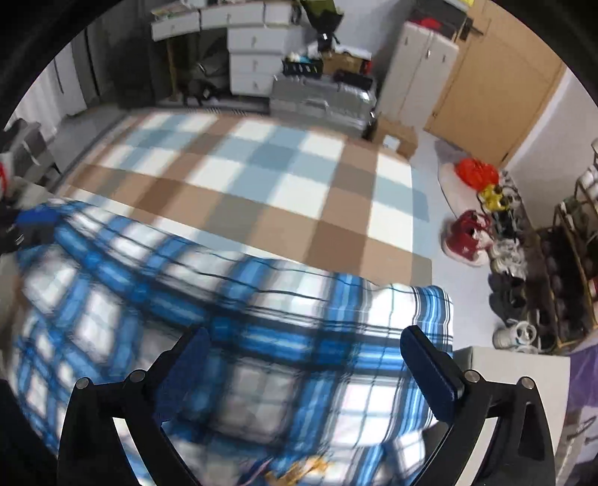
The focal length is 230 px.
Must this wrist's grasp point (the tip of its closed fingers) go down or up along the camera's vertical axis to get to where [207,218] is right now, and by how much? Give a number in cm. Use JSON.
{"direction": "up", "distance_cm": 8.4}

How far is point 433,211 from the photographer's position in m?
0.91

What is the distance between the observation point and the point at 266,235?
25.6 centimetres

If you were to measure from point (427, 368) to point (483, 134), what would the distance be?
179.9 centimetres

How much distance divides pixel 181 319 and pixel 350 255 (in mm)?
191

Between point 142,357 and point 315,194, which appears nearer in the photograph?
point 142,357

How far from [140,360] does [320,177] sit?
1.036ft

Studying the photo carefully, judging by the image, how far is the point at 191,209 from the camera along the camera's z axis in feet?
0.85

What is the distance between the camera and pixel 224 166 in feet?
0.99

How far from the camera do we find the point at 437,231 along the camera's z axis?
84.8 centimetres

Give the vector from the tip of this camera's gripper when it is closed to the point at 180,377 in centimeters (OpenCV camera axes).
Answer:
(-4.9, 1.0, -5.9)

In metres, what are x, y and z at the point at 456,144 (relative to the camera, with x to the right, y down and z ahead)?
(1.090, -0.820, 1.242)

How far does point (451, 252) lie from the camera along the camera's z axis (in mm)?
799

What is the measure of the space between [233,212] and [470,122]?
1.67 meters

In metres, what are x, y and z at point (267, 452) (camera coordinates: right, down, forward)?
(-0.033, 0.165, 0.139)

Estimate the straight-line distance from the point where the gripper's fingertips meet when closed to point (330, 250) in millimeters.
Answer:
140

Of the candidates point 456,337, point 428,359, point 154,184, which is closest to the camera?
point 428,359

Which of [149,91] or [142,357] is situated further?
[149,91]

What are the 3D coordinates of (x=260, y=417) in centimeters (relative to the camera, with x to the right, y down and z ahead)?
(-3.7, 13.2, 15.3)

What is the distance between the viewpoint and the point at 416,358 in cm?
8.5

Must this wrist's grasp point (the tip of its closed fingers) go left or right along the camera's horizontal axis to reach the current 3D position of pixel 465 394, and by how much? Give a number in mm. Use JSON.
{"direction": "right", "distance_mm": 53}

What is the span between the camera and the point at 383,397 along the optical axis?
16.7 cm

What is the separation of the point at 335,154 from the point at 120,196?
0.35 m

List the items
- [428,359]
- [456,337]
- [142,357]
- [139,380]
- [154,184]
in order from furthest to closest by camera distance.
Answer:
[456,337] → [154,184] → [142,357] → [428,359] → [139,380]

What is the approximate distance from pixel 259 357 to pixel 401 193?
29.9cm

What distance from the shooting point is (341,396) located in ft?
0.54

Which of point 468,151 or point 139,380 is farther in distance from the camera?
point 468,151
